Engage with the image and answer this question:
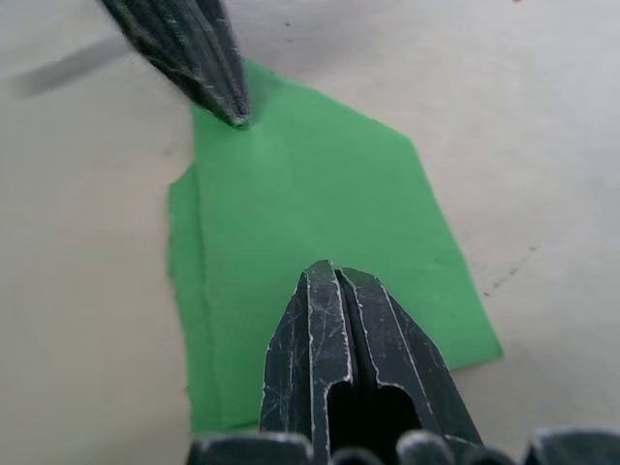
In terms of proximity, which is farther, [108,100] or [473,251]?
[108,100]

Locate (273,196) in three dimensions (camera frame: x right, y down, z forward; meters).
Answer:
(-0.012, -0.010, 0.121)

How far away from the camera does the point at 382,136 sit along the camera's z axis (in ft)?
0.436

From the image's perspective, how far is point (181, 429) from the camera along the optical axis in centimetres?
9.4

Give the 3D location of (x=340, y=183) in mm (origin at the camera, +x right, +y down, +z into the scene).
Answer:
(10, -15, 124)

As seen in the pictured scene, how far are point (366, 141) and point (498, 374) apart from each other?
81 mm

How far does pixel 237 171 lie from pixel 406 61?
0.082 meters

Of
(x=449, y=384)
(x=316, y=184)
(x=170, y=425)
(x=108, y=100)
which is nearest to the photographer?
(x=449, y=384)

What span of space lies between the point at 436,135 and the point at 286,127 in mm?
53

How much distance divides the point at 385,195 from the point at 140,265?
0.079 meters

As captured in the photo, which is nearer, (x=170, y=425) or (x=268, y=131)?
(x=170, y=425)

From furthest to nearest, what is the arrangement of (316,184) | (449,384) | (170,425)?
1. (316,184)
2. (170,425)
3. (449,384)

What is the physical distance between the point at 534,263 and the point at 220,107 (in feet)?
0.361

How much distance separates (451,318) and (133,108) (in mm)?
135

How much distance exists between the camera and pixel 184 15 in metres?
0.116

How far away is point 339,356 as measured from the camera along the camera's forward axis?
6.1cm

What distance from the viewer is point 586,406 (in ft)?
0.307

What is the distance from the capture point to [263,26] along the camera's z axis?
0.520ft

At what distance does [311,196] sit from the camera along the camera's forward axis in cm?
12.1

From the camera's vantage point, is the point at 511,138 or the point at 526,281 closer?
the point at 526,281

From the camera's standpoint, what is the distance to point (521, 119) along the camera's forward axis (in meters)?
0.138

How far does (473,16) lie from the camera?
163mm

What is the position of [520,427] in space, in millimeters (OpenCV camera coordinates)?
(51, 48, 92)
